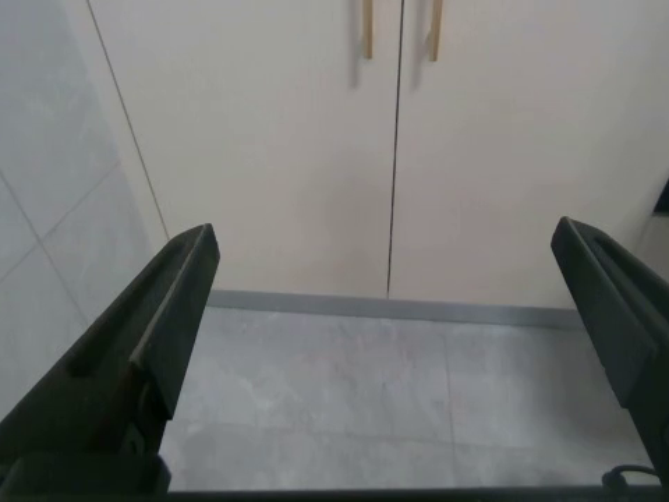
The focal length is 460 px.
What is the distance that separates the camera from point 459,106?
25.11 inches

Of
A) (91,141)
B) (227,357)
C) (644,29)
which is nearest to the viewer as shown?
(644,29)

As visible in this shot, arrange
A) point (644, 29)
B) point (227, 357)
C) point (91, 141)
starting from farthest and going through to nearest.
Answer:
1. point (227, 357)
2. point (91, 141)
3. point (644, 29)

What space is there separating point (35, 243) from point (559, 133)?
2.411 ft

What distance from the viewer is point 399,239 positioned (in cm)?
81.1

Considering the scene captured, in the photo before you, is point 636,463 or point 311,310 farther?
point 311,310

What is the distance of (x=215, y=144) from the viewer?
732 mm

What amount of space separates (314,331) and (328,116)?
0.508 metres

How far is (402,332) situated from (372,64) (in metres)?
0.585

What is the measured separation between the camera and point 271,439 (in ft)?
2.689

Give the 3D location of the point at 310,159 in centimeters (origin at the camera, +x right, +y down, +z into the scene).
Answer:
(-3.9, -14.5, 72.8)

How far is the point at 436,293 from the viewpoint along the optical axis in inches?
35.00

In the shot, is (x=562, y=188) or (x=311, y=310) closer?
(x=562, y=188)

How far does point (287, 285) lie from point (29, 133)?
497 millimetres

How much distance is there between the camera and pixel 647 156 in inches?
25.38

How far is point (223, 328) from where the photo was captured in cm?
102.9

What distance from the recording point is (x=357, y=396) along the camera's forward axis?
0.881 m

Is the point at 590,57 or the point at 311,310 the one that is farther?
the point at 311,310

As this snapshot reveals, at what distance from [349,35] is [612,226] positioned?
1.707ft

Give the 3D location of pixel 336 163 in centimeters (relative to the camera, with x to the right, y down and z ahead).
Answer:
(0.3, -13.8, 72.6)

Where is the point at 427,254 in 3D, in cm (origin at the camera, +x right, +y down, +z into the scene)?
(17.0, 0.7, 82.7)

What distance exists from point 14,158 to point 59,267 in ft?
0.526

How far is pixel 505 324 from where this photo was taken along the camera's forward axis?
988 millimetres
